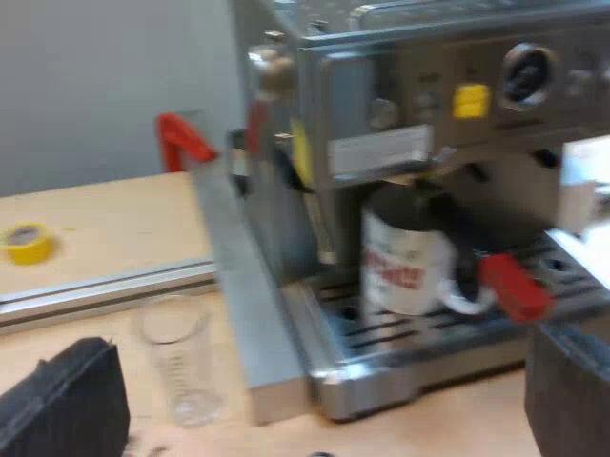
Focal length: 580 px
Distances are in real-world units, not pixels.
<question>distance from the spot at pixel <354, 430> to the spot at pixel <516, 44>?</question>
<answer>Roughly 32.6 cm</answer>
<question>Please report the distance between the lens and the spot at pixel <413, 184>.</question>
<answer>Roughly 44.6 cm</answer>
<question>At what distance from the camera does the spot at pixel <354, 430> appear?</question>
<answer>Roughly 49.4 cm</answer>
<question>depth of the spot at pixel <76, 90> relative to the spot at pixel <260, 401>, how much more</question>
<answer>Roughly 30.3 cm</answer>
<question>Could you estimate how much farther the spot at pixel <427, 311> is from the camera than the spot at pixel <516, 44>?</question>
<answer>Roughly 16.5 cm</answer>
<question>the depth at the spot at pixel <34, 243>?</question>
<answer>Roughly 67.2 cm</answer>
